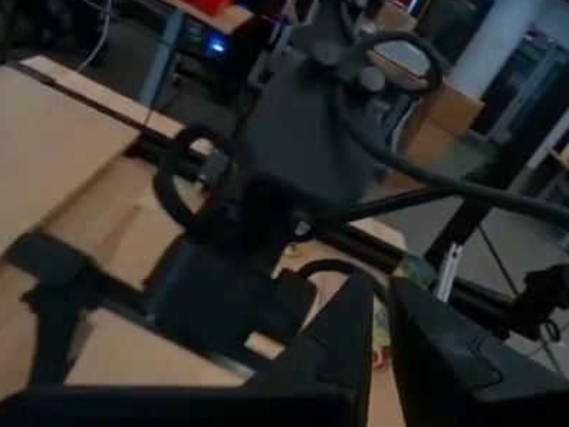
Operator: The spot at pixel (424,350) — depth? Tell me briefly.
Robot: Close to 0.07 metres.
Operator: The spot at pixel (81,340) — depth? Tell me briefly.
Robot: Close to 0.26 metres.
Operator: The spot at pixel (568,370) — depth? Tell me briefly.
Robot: Close to 2.76 metres.
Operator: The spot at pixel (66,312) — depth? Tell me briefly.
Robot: Close to 0.23 metres.
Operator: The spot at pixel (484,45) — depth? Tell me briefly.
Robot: Close to 4.41 metres.
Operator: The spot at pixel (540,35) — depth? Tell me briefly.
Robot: Close to 4.33 metres.
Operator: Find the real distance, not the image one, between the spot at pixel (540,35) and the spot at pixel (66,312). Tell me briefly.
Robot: 5.20 metres or so.
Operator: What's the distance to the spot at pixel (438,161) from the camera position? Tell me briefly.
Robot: Estimated at 3.71 metres.
